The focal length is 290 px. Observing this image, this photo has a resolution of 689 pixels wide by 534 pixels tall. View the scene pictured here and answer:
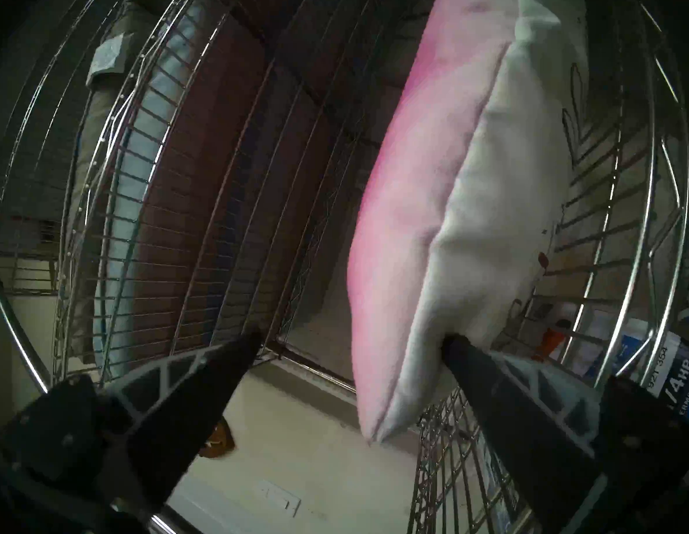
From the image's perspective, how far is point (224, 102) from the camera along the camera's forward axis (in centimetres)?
30.5

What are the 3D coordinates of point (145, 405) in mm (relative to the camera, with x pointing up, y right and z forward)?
(-35, -50, 64)

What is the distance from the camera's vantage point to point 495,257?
12.9cm

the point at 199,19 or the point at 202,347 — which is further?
the point at 202,347

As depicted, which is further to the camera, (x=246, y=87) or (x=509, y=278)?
(x=246, y=87)

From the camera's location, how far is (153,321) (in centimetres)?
31.6

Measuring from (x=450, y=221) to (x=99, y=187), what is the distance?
0.803ft

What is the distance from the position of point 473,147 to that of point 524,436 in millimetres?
114

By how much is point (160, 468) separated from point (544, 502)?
0.094 m

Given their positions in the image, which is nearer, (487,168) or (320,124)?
(487,168)

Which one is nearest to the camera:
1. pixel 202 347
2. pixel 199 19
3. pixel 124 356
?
pixel 199 19

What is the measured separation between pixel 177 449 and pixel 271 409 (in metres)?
0.741

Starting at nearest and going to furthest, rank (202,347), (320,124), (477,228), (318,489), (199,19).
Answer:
(477,228)
(199,19)
(202,347)
(320,124)
(318,489)

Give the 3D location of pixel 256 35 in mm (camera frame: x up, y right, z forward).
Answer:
(276, -105, 302)

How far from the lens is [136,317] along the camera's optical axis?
291 millimetres

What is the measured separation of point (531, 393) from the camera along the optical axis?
67mm

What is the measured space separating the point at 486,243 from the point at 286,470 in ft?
2.645

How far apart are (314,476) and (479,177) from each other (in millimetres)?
790

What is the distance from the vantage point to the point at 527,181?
131 millimetres

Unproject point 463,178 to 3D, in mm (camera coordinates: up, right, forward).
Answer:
(40, 54, 124)

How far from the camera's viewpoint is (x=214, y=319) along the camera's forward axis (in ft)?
1.374

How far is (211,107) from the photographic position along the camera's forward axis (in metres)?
0.292

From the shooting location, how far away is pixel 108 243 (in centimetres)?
25.0
